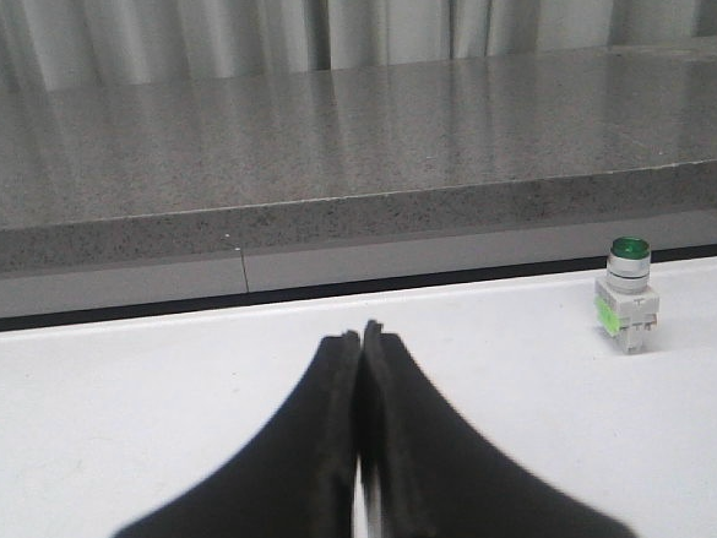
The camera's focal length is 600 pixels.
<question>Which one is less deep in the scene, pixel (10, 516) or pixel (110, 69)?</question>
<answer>pixel (10, 516)</answer>
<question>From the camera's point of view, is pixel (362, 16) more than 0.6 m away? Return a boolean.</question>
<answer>true</answer>
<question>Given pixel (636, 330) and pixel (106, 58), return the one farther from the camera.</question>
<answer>pixel (106, 58)</answer>
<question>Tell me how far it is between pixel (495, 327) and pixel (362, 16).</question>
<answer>approximately 0.758 m</answer>
